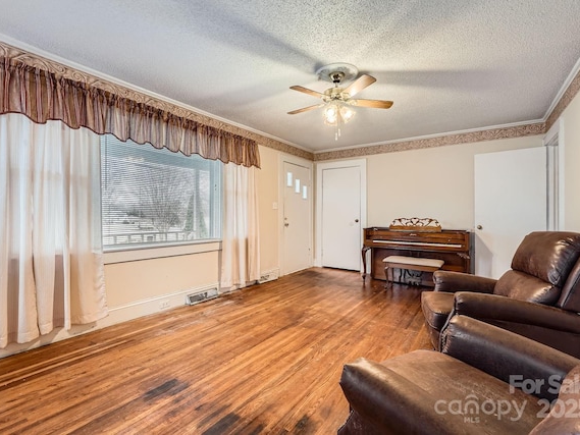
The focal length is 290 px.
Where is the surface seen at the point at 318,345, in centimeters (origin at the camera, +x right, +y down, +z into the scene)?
(23, 105, 233)

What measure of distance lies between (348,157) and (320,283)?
7.80ft

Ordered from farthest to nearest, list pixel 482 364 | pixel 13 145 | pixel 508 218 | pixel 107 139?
pixel 508 218 > pixel 107 139 > pixel 13 145 > pixel 482 364

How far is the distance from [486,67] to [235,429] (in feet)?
10.5

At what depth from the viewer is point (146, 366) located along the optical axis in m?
2.01

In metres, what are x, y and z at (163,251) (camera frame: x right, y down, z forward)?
(-1.40, 0.38, 3.16)

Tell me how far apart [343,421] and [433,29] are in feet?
8.15

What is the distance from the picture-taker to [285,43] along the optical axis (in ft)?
6.87

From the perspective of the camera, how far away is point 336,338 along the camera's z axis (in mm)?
2472

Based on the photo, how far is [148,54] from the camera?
2268 millimetres

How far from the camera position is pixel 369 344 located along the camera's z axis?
2345 mm

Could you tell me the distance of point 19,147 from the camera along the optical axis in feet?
6.94

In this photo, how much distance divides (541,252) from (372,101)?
168 centimetres

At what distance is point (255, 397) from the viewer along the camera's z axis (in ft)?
5.48

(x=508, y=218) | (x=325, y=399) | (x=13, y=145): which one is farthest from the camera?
(x=508, y=218)

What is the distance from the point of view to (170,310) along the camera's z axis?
10.4ft

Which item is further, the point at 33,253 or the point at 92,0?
the point at 33,253

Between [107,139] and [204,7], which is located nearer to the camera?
[204,7]

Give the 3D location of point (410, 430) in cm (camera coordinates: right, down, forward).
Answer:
(30, 53, 72)

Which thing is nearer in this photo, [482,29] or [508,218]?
[482,29]

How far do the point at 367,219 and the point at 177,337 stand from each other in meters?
3.62

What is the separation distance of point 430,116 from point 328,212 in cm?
242

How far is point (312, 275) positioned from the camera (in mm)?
4912
